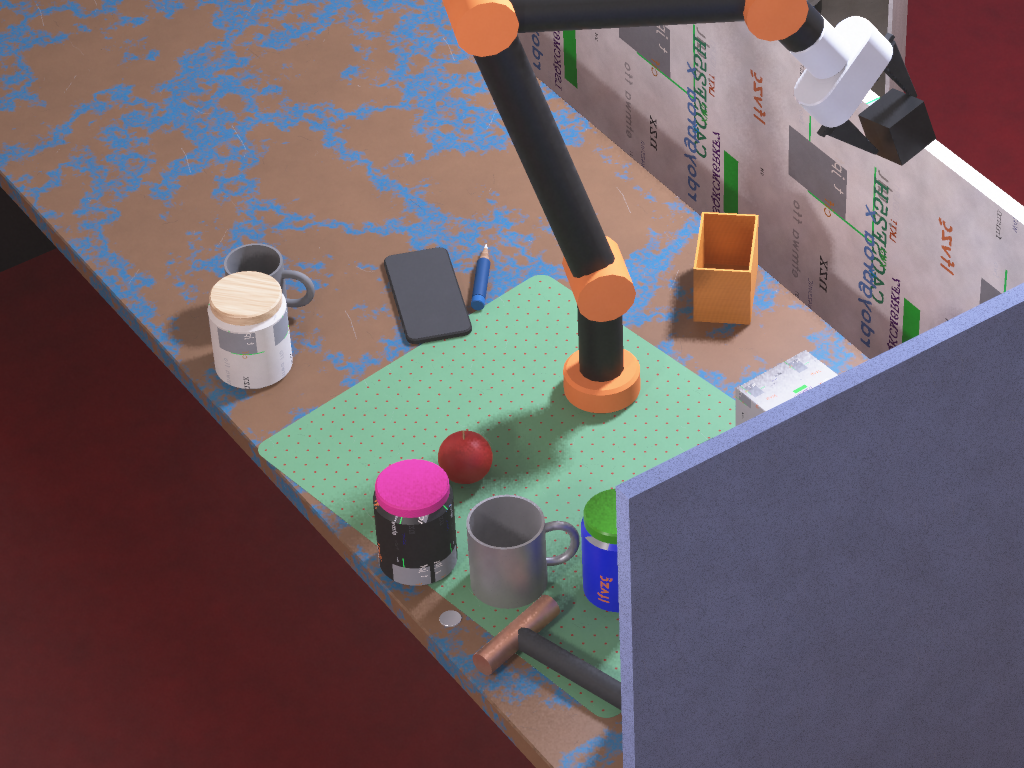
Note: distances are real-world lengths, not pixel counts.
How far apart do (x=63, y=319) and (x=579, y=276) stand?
4.831ft

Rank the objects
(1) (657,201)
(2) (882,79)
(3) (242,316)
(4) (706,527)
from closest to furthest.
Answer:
(4) (706,527) < (3) (242,316) < (1) (657,201) < (2) (882,79)

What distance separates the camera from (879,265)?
3.852 metres

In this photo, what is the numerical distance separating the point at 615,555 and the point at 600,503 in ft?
0.195

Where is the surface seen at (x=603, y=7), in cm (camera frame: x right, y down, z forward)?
(9.4, -38.5, 334.7)

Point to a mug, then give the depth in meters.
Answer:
[512, 550], 3.419 meters

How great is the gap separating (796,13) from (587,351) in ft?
1.619

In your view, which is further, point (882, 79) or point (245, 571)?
point (882, 79)

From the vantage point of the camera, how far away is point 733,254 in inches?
152.43

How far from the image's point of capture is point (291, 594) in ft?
14.475

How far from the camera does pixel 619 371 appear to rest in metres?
3.690

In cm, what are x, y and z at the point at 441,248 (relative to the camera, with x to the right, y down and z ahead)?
(-8.4, -16.2, 391.9)

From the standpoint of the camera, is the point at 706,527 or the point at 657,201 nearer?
the point at 706,527

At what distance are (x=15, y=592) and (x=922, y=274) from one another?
1383 millimetres

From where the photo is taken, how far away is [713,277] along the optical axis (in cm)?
376.6

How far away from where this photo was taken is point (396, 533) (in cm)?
345.3

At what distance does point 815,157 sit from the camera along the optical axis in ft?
12.720

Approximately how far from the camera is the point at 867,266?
12.719 feet

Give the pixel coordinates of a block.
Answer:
[897,126]
